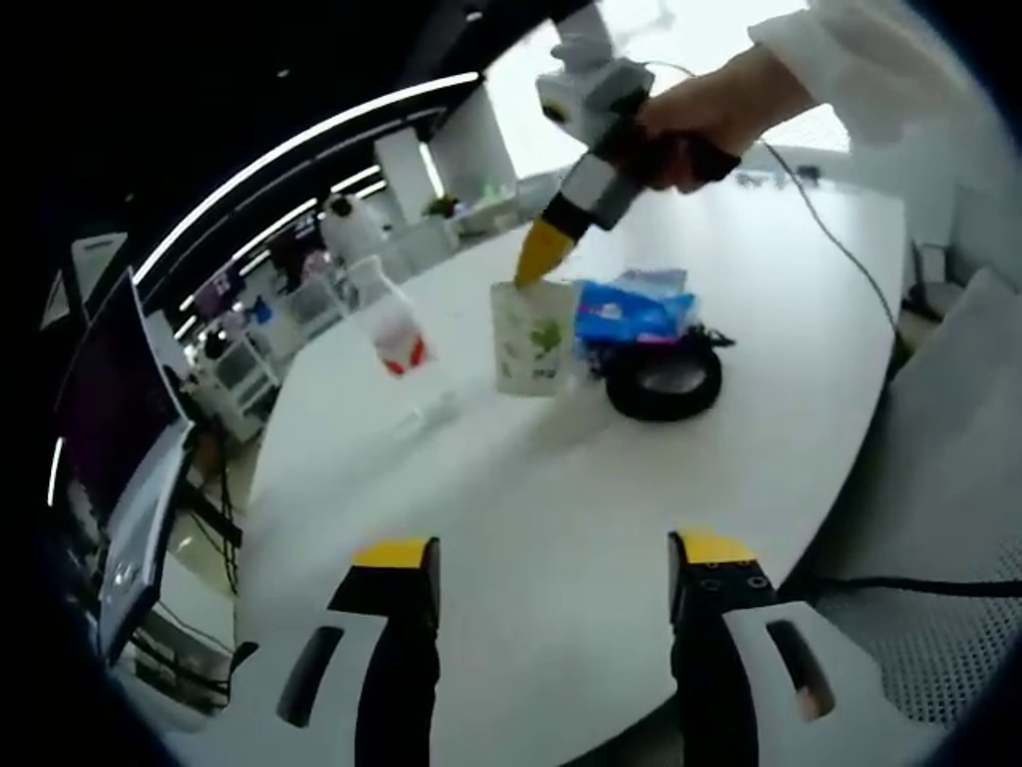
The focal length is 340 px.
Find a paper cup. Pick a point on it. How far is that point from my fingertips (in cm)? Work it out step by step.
Where the fingertips would meet: pixel (535, 524), depth ≈ 12.4 cm
Paper cup: pixel (534, 318), depth ≈ 22.6 cm
Forward = object depth − fingertip depth = 22.6 − 12.4 = 10.2 cm
Right of the fingertips ≈ -0.3 cm
Down from the fingertips ≈ -10.1 cm
Straight-line distance = √(forward² + right² + down²) = √(10.2² + (-0.3)² + (-10.1)²) = 14.4 cm
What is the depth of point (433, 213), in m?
3.20
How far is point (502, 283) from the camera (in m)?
0.23
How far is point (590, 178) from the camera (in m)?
0.16
